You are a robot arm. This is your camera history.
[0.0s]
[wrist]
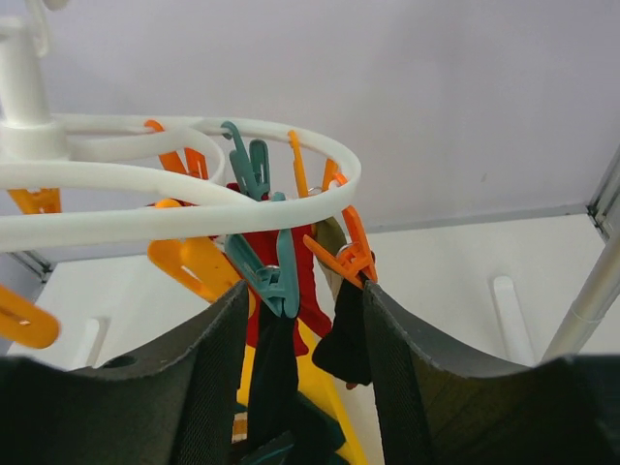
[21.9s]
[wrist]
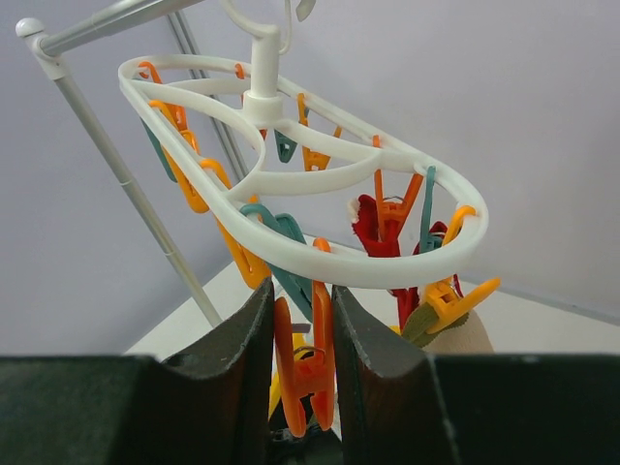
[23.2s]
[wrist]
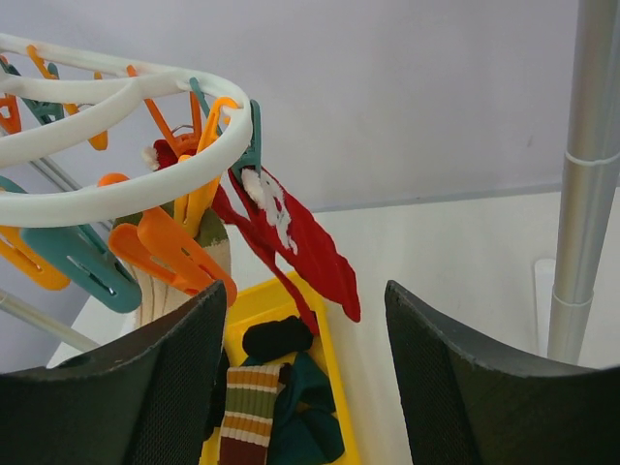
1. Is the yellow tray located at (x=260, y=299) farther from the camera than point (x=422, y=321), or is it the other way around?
The yellow tray located at (x=260, y=299) is the more distant one.
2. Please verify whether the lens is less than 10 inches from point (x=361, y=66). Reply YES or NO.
NO
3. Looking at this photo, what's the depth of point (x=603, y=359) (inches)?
Point (x=603, y=359) sits about 17.4 inches away.
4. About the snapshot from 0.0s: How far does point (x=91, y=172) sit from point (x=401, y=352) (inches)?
Around 5.1 inches.
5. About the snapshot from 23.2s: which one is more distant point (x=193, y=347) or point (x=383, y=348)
point (x=383, y=348)
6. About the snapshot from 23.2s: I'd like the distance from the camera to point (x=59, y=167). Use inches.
34.8 inches, roughly.
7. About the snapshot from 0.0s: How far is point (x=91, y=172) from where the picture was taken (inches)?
That's 5.7 inches.
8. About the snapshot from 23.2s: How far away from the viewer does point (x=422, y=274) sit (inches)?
Around 23.7 inches.
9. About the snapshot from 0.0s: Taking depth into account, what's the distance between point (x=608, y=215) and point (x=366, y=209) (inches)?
17.3 inches
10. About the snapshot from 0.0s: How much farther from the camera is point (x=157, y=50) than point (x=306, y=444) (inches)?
That's about 8.9 inches.
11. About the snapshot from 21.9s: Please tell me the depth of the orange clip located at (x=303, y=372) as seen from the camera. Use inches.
The camera is 5.6 inches from the orange clip located at (x=303, y=372).
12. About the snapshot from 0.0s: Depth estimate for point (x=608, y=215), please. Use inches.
I'd estimate 27.0 inches.
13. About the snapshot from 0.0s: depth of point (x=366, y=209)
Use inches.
Its depth is about 28.6 inches.
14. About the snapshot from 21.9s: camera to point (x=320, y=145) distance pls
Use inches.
Roughly 9.2 inches from the viewpoint.
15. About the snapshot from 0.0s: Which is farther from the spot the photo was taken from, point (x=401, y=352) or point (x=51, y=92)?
The more distant is point (x=51, y=92).
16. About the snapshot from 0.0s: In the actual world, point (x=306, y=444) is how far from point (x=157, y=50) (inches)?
My estimate is 20.1 inches.
